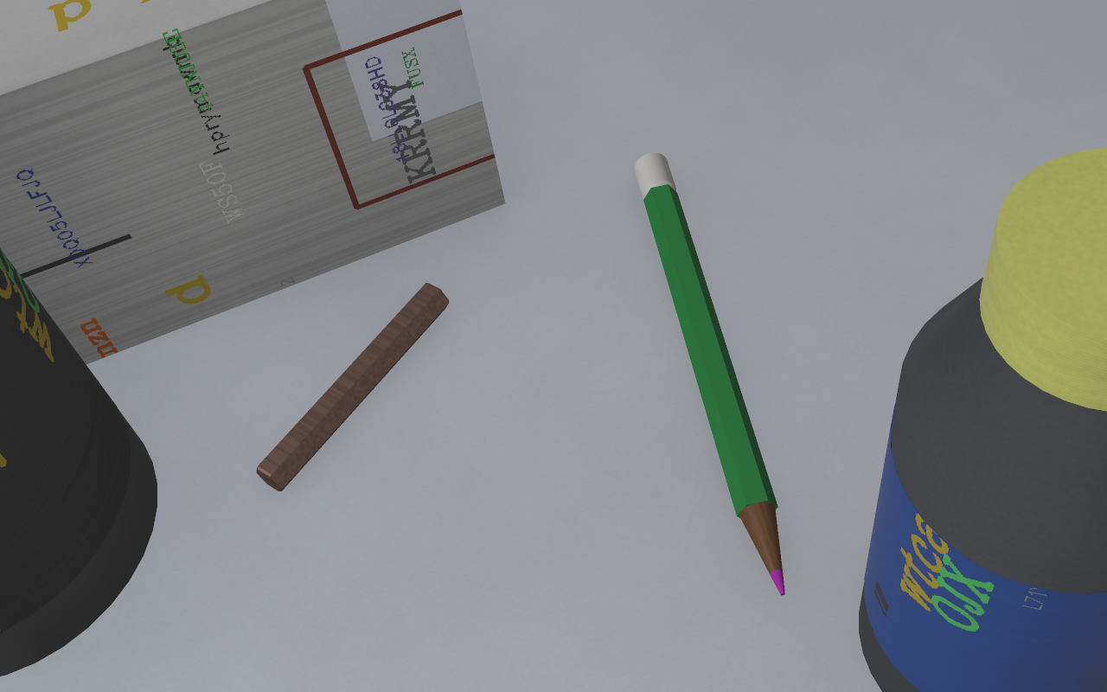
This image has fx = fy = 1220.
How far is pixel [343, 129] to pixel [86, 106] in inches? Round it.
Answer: 2 inches
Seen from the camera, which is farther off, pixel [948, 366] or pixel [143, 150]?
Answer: I think pixel [143, 150].
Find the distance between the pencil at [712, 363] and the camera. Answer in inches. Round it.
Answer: 10 inches or so.
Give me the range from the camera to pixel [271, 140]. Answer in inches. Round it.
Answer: Approximately 10 inches.
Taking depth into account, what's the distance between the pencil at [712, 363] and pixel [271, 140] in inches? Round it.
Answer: It comes to 4 inches.
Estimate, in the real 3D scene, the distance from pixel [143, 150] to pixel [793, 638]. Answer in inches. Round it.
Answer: Estimated: 6 inches.
